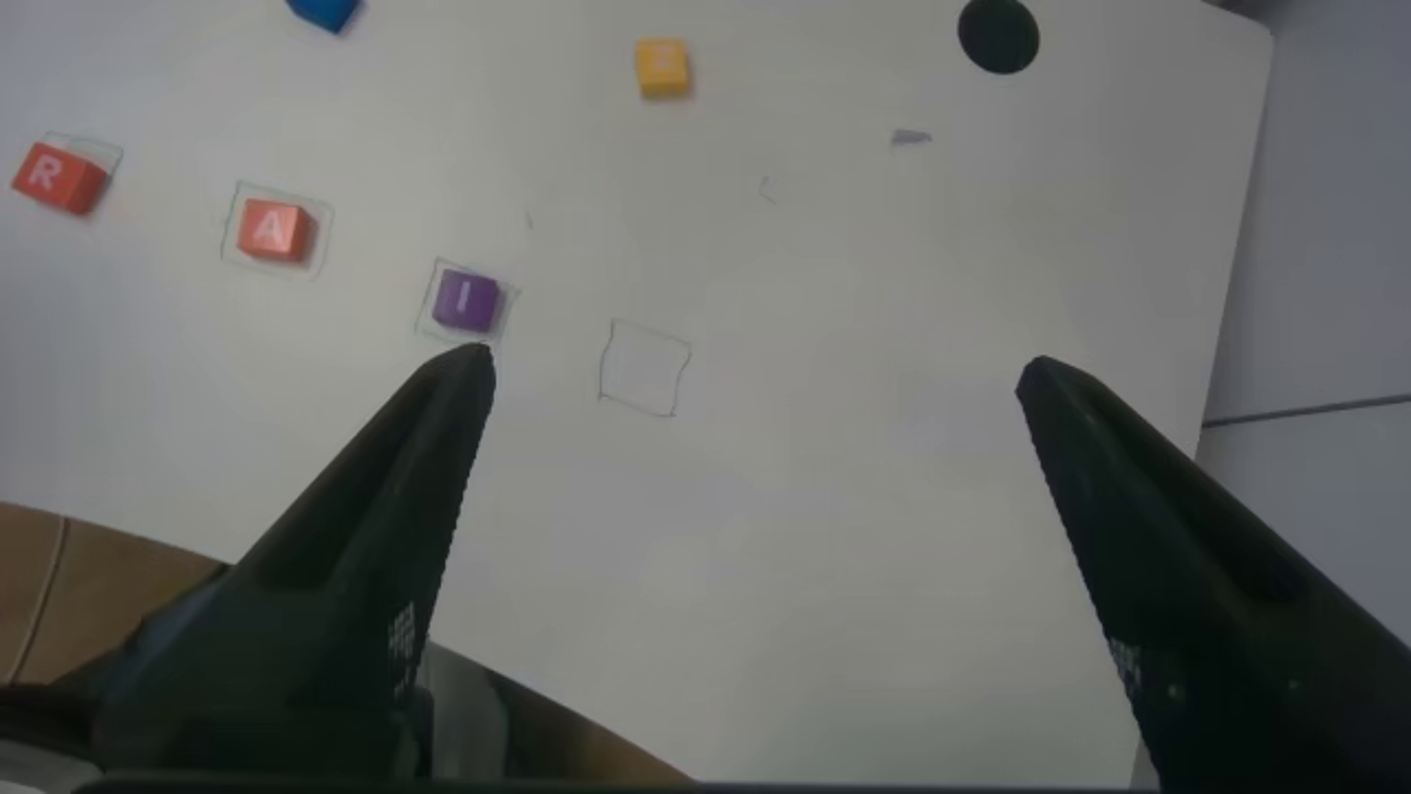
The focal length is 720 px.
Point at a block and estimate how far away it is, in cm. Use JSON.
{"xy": [60, 179], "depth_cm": 38.9}
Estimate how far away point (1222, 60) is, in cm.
50.8
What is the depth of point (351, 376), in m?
0.411
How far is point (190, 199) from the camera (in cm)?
41.1
